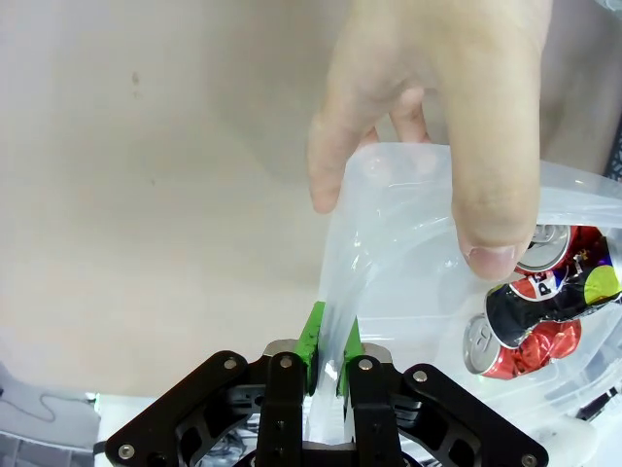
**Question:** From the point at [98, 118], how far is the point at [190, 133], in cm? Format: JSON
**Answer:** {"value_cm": 8}

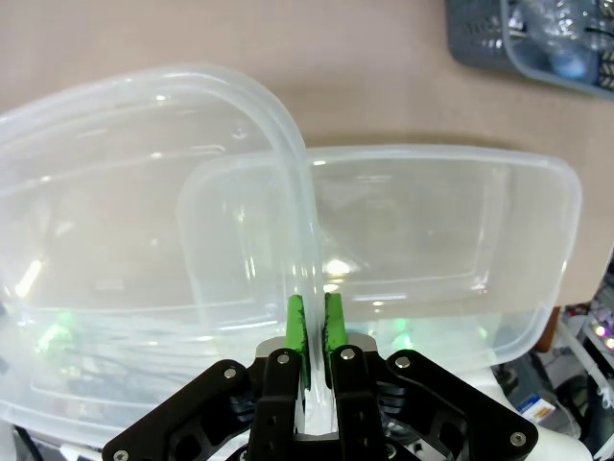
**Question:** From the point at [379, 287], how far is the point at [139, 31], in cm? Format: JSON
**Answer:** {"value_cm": 35}

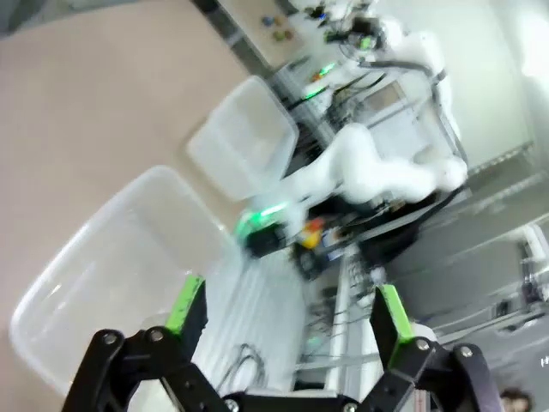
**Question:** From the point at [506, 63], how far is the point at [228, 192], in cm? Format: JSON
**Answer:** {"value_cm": 339}

